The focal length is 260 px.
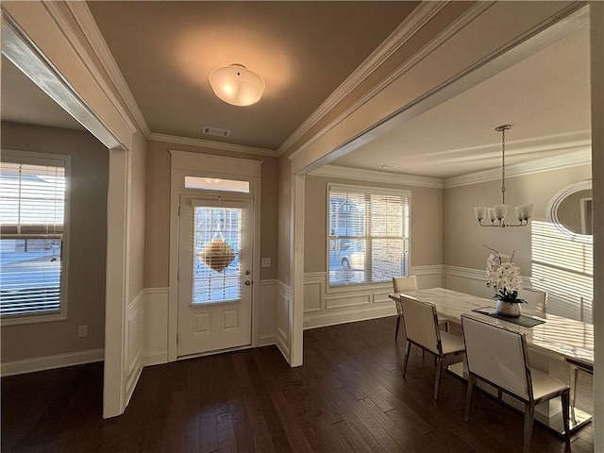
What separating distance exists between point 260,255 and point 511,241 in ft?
13.2

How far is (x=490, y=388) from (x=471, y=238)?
3.00 metres

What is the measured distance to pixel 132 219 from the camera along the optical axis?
2.45 m

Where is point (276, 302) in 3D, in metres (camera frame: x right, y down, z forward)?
(-0.36, 1.05, 3.61)

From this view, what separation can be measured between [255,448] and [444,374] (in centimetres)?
220

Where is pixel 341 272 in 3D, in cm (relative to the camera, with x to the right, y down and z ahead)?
(68, 80, 455)

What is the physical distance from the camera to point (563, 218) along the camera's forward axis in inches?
142

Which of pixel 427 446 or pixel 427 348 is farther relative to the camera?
pixel 427 348

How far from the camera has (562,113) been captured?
2.39m

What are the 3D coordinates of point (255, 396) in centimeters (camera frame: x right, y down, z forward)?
(-44, 159, 244)

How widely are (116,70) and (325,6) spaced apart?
58.8 inches

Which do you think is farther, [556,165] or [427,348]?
[556,165]

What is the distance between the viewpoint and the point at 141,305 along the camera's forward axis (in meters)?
2.83

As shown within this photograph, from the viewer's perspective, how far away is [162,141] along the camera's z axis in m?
3.08

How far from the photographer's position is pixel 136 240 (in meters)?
2.61

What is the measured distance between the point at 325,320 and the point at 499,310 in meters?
2.47

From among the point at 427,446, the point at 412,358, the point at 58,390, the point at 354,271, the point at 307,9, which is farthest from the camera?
the point at 354,271

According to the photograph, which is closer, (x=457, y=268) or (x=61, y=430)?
(x=61, y=430)

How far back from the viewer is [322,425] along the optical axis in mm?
2100

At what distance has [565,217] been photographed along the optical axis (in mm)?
3584

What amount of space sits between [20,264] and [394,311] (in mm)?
5367

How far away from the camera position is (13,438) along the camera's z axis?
6.26 feet

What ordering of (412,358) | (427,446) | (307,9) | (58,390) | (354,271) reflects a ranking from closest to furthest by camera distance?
(307,9)
(427,446)
(58,390)
(412,358)
(354,271)
